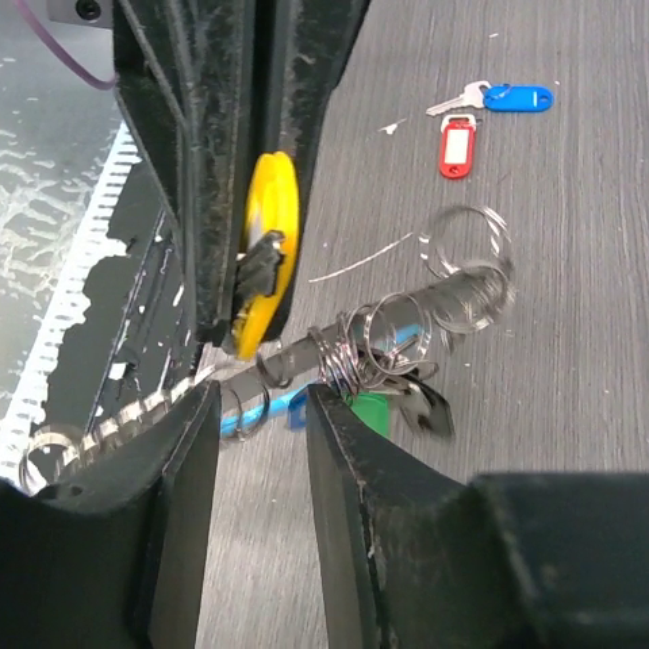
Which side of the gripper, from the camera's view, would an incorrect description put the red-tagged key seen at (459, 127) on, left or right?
left

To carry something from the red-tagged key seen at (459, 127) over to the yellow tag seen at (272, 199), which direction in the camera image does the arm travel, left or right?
left

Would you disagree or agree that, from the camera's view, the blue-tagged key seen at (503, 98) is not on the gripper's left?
agree

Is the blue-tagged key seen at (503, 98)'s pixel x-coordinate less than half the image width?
no

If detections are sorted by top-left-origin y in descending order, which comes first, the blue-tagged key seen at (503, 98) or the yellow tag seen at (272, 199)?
the yellow tag

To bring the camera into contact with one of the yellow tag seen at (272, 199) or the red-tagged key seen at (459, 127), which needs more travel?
the red-tagged key

